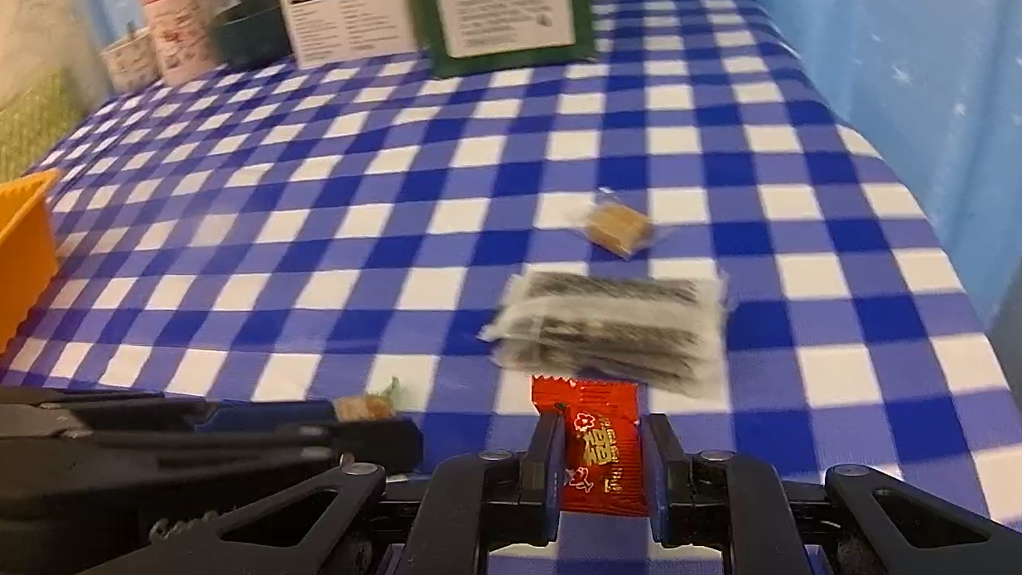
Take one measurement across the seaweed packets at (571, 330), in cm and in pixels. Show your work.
Real size: about 8.9 cm
Endpoints: (485, 326), (723, 338)
Size in the image = sqrt((723 - 485)^2 + (338 - 326)^2) = 238 px
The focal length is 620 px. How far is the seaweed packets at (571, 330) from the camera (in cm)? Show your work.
Depth = focal length * real size / size in the image = 620 * 8.9 / 238 = 23.2 cm
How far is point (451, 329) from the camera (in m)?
0.26
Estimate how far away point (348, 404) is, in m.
0.21
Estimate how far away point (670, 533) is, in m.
0.09
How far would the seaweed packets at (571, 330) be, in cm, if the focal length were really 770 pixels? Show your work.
Depth = focal length * real size / size in the image = 770 * 8.9 / 238 = 28.8 cm
